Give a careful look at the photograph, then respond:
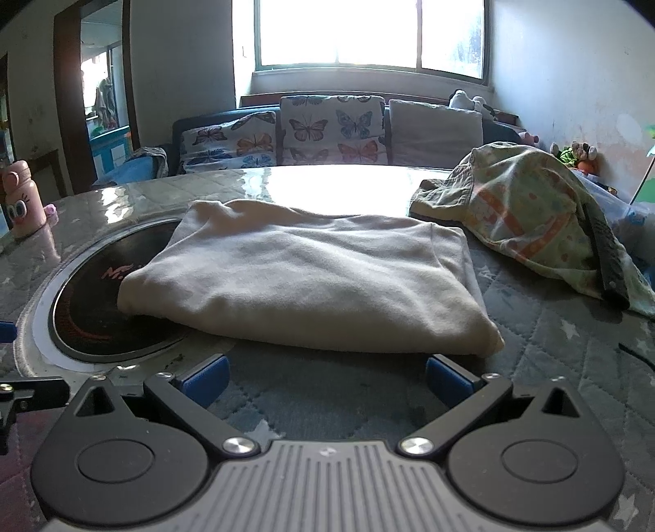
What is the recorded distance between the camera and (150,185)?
52.7 cm

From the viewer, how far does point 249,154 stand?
1588 millimetres

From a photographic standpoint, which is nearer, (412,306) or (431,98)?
(412,306)

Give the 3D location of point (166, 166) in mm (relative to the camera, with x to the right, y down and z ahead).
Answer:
(-956, -699, 1533)

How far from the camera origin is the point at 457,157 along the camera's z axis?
158.5 cm

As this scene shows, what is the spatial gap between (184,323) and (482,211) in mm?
318

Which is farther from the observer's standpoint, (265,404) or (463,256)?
(463,256)

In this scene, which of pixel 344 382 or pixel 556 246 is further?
pixel 556 246

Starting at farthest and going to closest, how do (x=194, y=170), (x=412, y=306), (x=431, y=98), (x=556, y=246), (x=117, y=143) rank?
(x=117, y=143), (x=431, y=98), (x=194, y=170), (x=556, y=246), (x=412, y=306)

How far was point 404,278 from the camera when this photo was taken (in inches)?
8.77

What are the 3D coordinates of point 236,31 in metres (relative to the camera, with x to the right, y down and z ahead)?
(-0.618, -1.698, 1.454)

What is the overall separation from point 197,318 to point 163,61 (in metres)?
2.227

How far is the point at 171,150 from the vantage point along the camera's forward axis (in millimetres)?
1610

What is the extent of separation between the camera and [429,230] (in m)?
0.284

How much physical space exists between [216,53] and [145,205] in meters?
1.762

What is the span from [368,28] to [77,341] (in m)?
2.881

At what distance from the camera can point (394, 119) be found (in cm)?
156.4

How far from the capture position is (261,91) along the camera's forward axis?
2.103m

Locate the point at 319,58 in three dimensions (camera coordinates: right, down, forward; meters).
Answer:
(-0.071, -1.934, 2.089)

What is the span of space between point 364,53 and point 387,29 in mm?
329

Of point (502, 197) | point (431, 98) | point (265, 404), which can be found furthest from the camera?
point (431, 98)

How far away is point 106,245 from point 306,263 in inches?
11.81

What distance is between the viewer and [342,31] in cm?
194.0
